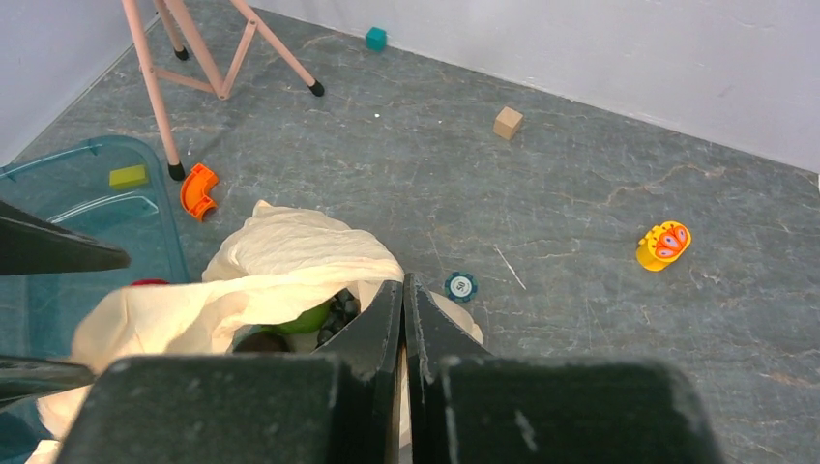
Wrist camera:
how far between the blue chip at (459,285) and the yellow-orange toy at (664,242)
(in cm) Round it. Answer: 26 centimetres
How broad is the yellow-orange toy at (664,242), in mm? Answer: 44 millimetres
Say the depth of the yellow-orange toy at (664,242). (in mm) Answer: 512 millimetres
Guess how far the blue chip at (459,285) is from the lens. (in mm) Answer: 522 millimetres
